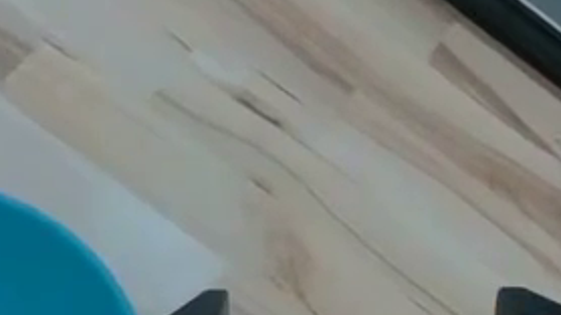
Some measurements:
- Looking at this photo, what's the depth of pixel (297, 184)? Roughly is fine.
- ~36 cm.
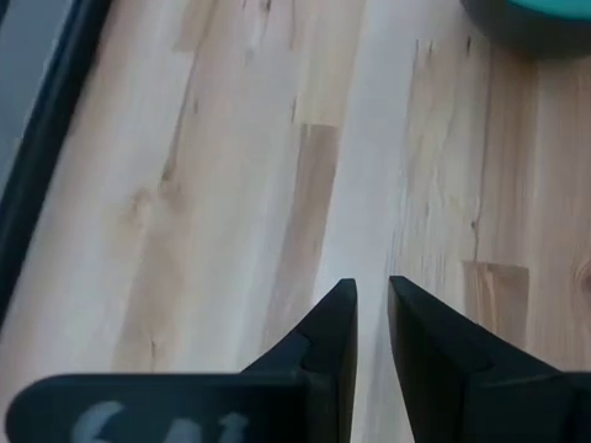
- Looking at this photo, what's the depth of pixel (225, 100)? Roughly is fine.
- ~32 cm.
